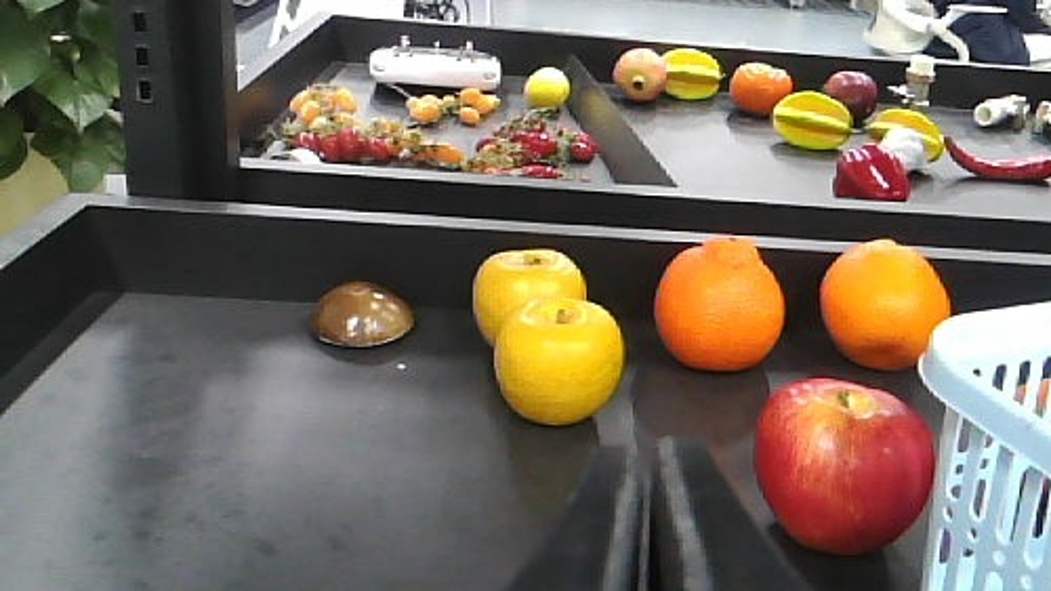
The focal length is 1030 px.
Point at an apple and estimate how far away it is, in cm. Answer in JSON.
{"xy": [843, 459], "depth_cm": 53.7}
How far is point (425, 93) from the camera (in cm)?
141.6
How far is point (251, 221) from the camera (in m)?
0.778
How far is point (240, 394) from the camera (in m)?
0.665
